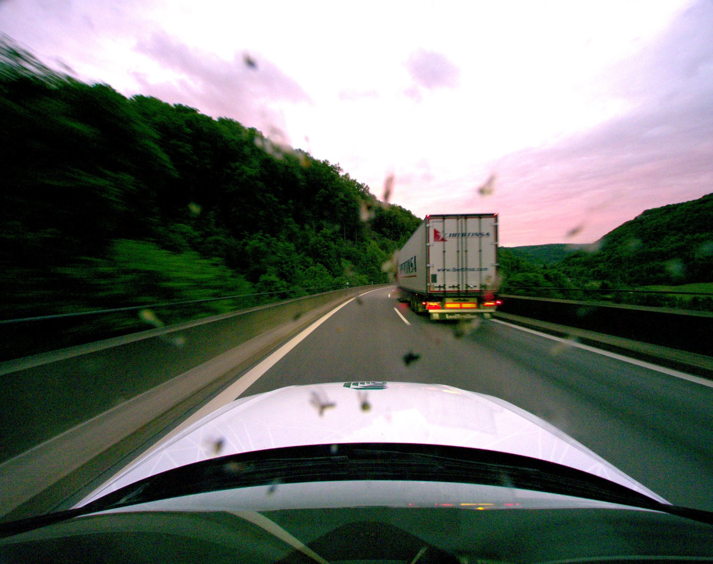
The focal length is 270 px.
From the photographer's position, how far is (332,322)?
10.0 m

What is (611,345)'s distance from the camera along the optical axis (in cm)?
581

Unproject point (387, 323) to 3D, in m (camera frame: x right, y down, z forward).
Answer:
(0.96, 1.58, 9.84)

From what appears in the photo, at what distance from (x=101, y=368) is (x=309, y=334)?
16.7 feet

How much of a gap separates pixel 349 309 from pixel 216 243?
232 feet

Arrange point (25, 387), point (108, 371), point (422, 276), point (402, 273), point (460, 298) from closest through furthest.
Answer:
point (25, 387), point (108, 371), point (422, 276), point (460, 298), point (402, 273)

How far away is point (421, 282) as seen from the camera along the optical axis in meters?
10.8

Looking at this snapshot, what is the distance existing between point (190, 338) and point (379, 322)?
6677mm

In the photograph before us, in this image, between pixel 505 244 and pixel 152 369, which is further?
pixel 505 244

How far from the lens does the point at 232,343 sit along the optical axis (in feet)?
18.7

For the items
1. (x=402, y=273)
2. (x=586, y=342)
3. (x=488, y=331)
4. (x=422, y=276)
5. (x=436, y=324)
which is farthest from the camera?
(x=402, y=273)

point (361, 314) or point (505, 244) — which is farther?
point (361, 314)

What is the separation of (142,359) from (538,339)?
8.35 m

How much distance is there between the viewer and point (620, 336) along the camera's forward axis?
20.6ft

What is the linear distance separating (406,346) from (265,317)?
407 cm

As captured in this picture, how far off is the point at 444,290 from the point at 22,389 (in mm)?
8706

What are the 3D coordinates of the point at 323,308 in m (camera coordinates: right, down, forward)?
(-2.09, 1.49, 14.53)

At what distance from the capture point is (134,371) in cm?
332

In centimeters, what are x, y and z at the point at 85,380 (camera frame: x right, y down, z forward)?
(-284, 102, 275)

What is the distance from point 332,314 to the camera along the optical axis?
12.6 meters

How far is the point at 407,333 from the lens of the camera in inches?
314

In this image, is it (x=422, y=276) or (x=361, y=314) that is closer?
(x=422, y=276)

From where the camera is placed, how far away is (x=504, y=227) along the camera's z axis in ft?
28.9
